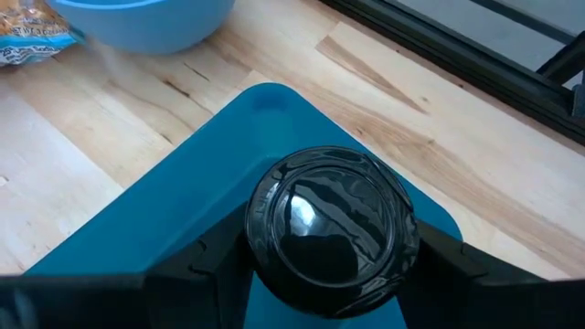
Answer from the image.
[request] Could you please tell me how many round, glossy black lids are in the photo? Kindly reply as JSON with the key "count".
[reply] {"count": 1}
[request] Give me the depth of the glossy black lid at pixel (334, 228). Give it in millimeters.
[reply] 75 millimetres
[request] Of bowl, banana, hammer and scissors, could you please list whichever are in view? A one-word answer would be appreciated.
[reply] Bowl
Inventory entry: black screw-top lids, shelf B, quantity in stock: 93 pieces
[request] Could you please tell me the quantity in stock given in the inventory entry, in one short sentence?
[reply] The quantity in stock is 93 pieces.
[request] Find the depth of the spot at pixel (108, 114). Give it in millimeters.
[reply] 224 millimetres
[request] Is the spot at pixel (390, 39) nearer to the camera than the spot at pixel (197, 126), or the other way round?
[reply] the spot at pixel (197, 126)
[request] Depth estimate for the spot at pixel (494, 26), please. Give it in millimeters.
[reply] 1424 millimetres
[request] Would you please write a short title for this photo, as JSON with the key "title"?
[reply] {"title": "Round Black Lid Above a Blue Surface on a Wooden Table"}
